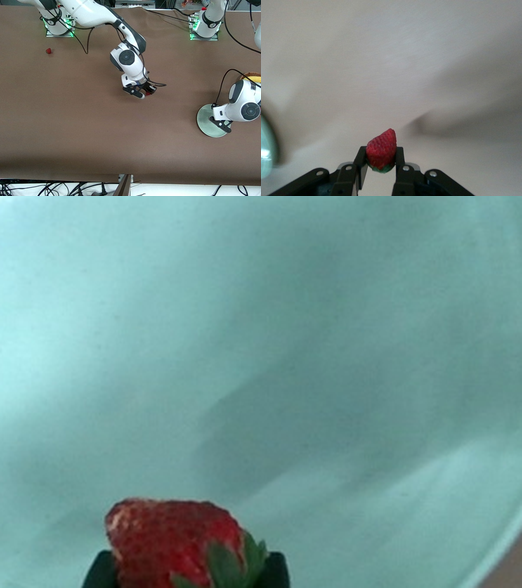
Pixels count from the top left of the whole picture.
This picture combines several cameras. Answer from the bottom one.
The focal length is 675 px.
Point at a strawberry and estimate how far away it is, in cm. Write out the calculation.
Location: (175, 562)
Edges: (117, 577), (254, 582)
Apparent span = √((254 − 117)² + (582 − 577)²) = 137 px
Actual span ≈ 2.8 cm
Depth = focal length × actual span / apparent span = 675 × 2.8 / 137 = 13.8 cm
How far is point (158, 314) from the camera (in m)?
0.159
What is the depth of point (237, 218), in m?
0.153
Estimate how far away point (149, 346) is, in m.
0.161
